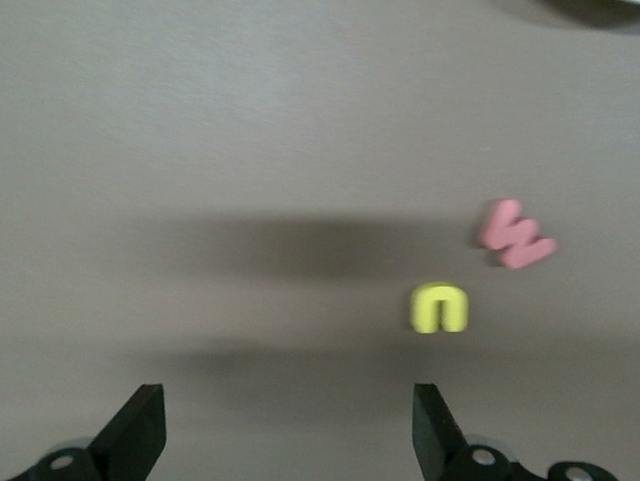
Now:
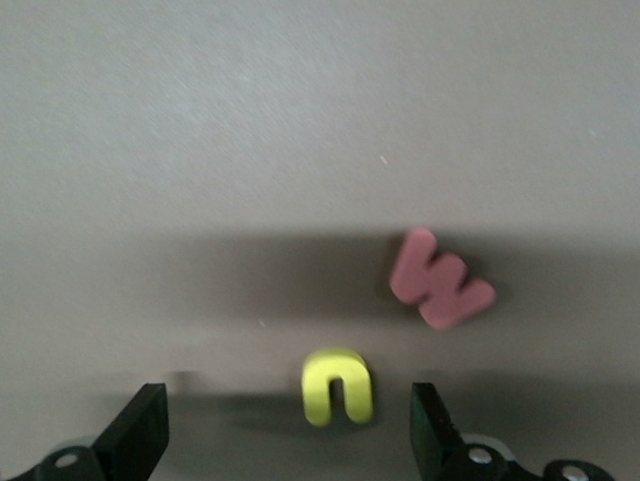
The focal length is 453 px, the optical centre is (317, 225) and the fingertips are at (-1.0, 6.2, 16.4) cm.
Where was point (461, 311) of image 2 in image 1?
[532, 257]
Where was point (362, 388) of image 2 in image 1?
[462, 307]
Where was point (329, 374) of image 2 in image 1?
[436, 299]
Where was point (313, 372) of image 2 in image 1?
[422, 298]
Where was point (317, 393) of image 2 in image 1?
[424, 312]
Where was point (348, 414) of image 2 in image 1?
[450, 324]
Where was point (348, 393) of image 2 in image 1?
[451, 310]
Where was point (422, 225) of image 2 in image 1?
[510, 196]
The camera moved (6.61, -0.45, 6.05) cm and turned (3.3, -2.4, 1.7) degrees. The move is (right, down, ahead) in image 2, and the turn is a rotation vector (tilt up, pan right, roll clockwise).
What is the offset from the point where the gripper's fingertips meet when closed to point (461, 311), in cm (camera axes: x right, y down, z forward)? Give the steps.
Same point in image 1: (532, 257)
Lens distortion: small
Corrected for the turn = (532, 257) rotated by (-3.3, 2.4, -1.7) degrees = (558, 277)
Parallax in x = 558 − 461 = 97 px
Pixels from centre = 558 − 317 = 241 px
Depth = (focal length × move right − pixels from centre × move ahead) ÷ parallax = (453 × 6.61 − 241 × 6.05) ÷ 97 = (2994.33 − 1458.05) ÷ 97 = 1536.28 ÷ 97 = 15.8 cm
Right of the camera = (x − centre x) × depth ÷ focal length = (461 − 317) × 15.8 ÷ 453 = 5.0 cm
Down from the camera = (y − centre y) × depth ÷ focal length = (311 − 225) × 15.8 ÷ 453 = 3.0 cm
Offset = (right, down, depth) − fingertips = (5.0, 3.0, 15.8) − (-1.0, 6.2, 16.4) = (6.0, -3.2, -0.6) cm
Is that point where the fingertips would close? no
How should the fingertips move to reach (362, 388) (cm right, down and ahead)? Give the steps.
Same point in image 1: (462, 307)
Lens distortion: small
Corrected for the turn = (462, 307) rotated by (-3.3, 2.4, -1.7) degrees = (488, 331)
Parallax in x = 488 − 362 = 126 px
Pixels from centre = 488 − 317 = 171 px
Depth = (focal length × move right − pixels from centre × move ahead) ÷ parallax = (453 × 6.61 − 171 × 6.05) ÷ 126 = (2994.33 − 1034.55) ÷ 126 = 1959.78 ÷ 126 = 15.6 cm
Right of the camera = (x − centre x) × depth ÷ focal length = (362 − 317) × 15.6 ÷ 453 = 1.5 cm
Down from the camera = (y − centre y) × depth ÷ focal length = (388 − 225) × 15.6 ÷ 453 = 5.6 cm
Offset = (right, down, depth) − fingertips = (1.5, 5.6, 15.6) − (-1.0, 6.2, 16.4) = (2.5, -0.6, -0.8) cm
Is that point where the fingertips would close? maybe
